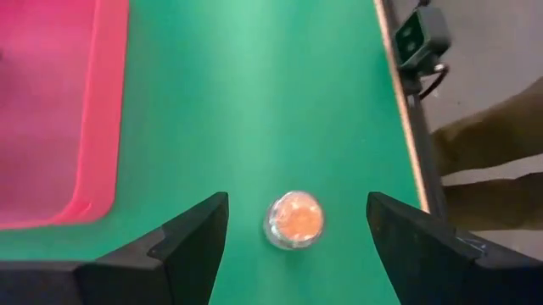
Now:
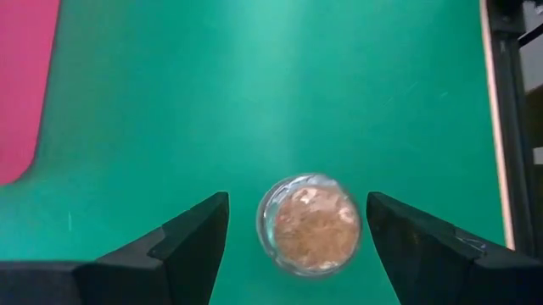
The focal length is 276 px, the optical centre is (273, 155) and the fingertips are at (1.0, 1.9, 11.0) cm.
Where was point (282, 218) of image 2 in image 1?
[280, 214]
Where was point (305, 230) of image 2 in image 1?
[293, 220]
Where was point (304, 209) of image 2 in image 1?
[291, 209]
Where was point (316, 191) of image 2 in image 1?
[298, 198]
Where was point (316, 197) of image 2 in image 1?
[298, 202]
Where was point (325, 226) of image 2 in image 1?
[304, 217]
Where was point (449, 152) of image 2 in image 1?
[383, 174]
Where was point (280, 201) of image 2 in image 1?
[277, 207]
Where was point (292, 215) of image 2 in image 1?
[285, 213]
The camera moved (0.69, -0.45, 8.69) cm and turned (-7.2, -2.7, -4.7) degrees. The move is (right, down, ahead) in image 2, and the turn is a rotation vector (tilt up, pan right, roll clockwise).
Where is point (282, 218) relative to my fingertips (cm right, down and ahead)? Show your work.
In image 1: (280, 214)
Lens distortion: small
With the camera's turn undone = (280, 214) rotated by (7.2, 2.7, 4.7) degrees = (289, 180)
Disparity in y = 180 - 218 = -38 px
Pixels from centre = 180 - 155 = 25 px
Depth = (focal length * move down - pixels from centre * move ahead) / disparity = (276 * (-0.45) - 25 * 8.69) / (-38) = (-124.2 - 217.25) / (-38) = -341.45 / (-38) = 9.0 cm
Right of the camera = (x - centre x) * depth / focal length = (282 - 273) * 9.0 / 276 = 0.3 cm
Down from the camera = (y - centre y) * depth / focal length = (218 - 155) * 9.0 / 276 = 2.1 cm
Offset = (right, down, depth) - fingertips = (0.3, 2.1, 9.0) - (1.0, 1.9, 11.0) = (-0.7, 0.2, -2.0) cm
If I closed now, would that point be between the fingertips? yes
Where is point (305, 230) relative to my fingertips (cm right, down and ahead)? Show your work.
In image 1: (293, 220)
Lens distortion: small
With the camera's turn undone = (293, 220) rotated by (7.2, 2.7, 4.7) degrees = (302, 186)
Disparity in y = 186 - 230 = -44 px
Pixels from centre = 186 - 155 = 31 px
Depth = (focal length * move down - pixels from centre * move ahead) / disparity = (276 * (-0.45) - 31 * 8.69) / (-44) = (-124.2 - 269.39) / (-44) = -393.59 / (-44) = 8.9 cm
Right of the camera = (x - centre x) * depth / focal length = (305 - 273) * 8.9 / 276 = 1.0 cm
Down from the camera = (y - centre y) * depth / focal length = (230 - 155) * 8.9 / 276 = 2.4 cm
Offset = (right, down, depth) - fingertips = (1.0, 2.4, 8.9) - (1.0, 1.9, 11.0) = (0.0, 0.5, -2.1) cm
If I closed now, would that point be between the fingertips? yes
